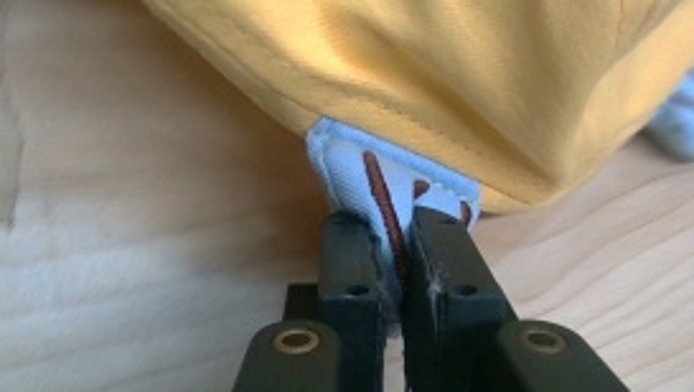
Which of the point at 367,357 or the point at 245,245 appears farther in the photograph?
the point at 245,245

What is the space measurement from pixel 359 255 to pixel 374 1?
1.94 inches

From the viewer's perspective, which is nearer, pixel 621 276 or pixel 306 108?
pixel 306 108

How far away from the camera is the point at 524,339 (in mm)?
72

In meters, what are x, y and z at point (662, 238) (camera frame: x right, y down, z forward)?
(0.092, 0.012, 0.161)

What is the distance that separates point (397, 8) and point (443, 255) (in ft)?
0.158

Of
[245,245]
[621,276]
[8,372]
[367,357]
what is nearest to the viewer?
[367,357]

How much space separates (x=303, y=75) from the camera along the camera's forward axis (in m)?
0.094

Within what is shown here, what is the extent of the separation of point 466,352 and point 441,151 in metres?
0.039

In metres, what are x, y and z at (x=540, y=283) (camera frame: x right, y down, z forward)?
(0.050, 0.023, 0.144)

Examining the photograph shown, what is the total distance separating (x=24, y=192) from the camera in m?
0.120

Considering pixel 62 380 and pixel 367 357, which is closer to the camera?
pixel 367 357

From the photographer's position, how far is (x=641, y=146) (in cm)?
17.7

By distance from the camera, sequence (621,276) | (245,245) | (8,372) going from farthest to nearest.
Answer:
1. (621,276)
2. (245,245)
3. (8,372)

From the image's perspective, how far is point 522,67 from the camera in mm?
109

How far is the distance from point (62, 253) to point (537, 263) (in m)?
0.116

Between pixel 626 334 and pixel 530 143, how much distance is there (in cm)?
6.3

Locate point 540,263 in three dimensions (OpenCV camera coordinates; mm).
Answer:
(51, 18, 147)

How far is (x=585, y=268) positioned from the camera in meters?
0.150

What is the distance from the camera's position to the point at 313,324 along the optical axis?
7.5 cm

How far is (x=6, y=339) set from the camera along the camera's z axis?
0.105m

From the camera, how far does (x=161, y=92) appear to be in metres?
0.142
